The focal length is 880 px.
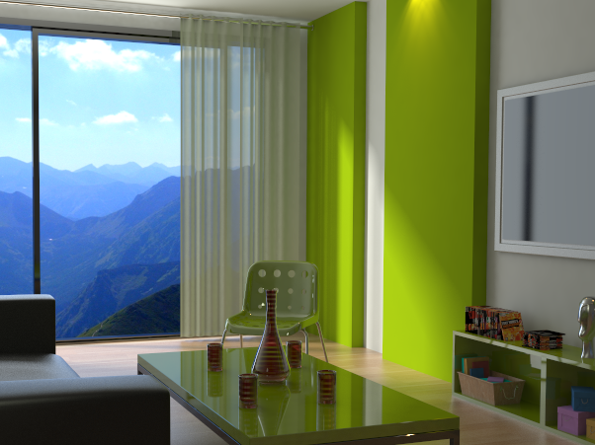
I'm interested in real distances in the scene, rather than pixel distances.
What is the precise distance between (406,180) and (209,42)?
2.14 metres

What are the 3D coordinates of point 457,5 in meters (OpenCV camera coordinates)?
(0.97, -1.32, 5.38)

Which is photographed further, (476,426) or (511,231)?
(511,231)

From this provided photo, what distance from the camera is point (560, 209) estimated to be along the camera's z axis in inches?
181

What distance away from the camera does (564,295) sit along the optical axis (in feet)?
15.2

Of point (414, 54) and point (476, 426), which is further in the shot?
point (414, 54)

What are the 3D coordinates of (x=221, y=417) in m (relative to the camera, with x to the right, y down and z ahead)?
(-0.27, 0.70, 3.13)

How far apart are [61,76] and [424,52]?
8.22 meters

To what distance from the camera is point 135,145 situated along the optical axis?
1297 centimetres

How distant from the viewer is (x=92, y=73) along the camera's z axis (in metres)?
12.8

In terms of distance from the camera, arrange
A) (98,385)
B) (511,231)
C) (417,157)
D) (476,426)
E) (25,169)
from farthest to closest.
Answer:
(25,169) → (417,157) → (511,231) → (476,426) → (98,385)

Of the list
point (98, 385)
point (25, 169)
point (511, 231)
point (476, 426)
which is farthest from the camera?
point (25, 169)

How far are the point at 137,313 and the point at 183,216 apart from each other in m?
6.36

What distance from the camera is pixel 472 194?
5.22 metres

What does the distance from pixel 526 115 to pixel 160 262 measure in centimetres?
890

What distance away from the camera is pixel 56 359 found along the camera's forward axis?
4.17 metres

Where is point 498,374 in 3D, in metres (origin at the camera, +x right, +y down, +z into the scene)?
(1.15, 0.87, 5.02)

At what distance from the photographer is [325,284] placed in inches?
282

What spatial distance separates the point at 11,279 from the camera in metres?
12.5

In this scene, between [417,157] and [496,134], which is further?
[417,157]

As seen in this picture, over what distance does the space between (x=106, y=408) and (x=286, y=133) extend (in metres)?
5.19

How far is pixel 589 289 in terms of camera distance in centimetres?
445

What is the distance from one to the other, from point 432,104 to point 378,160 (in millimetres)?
980
